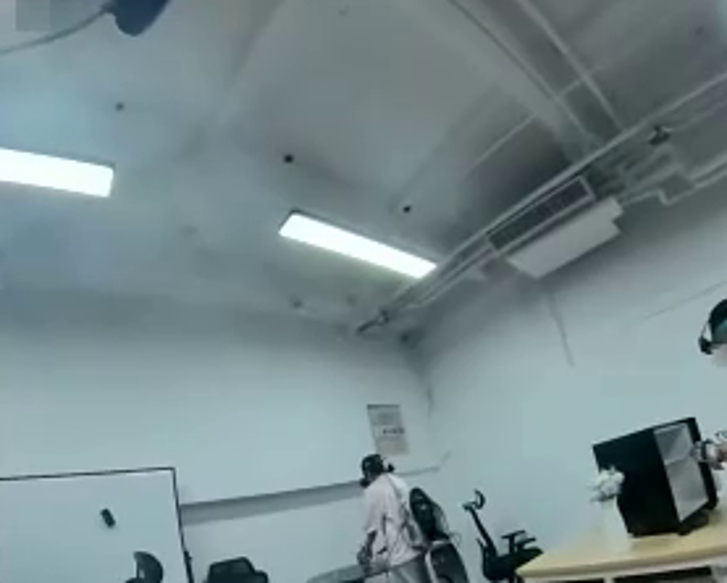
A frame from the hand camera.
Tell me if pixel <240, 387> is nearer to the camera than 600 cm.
Yes.
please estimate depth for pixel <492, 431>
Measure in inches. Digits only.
142.4
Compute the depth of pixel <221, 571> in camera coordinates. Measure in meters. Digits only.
2.368
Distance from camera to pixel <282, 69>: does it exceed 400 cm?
No.
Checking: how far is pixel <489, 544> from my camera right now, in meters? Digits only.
2.747
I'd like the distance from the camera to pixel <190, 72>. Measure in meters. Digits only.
2.194
